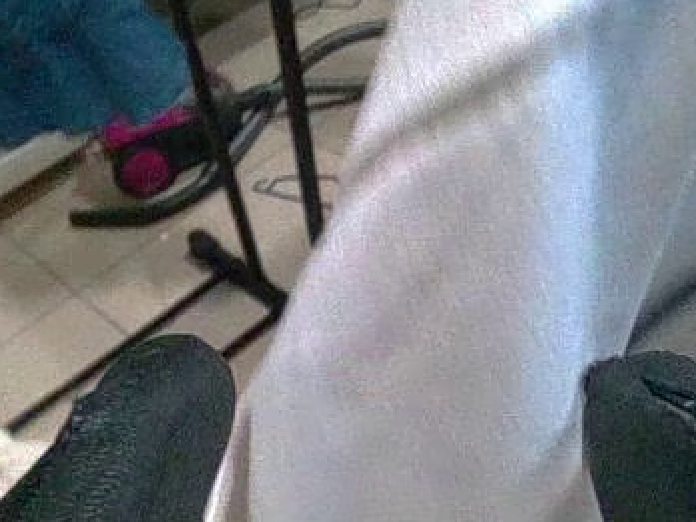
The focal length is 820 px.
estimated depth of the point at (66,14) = 0.775 meters
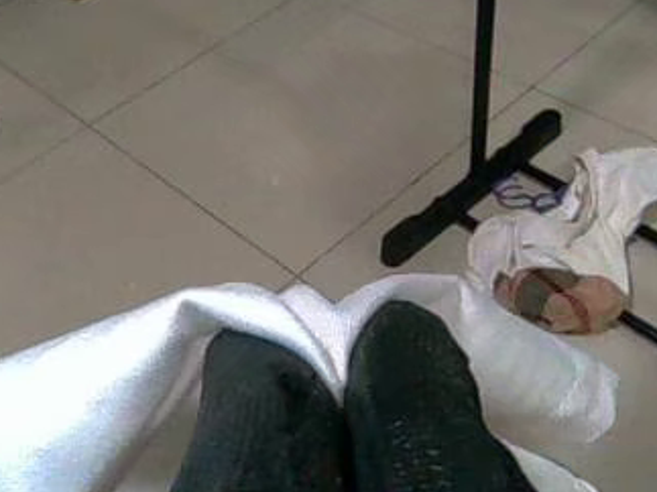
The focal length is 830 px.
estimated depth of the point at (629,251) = 1.074 meters
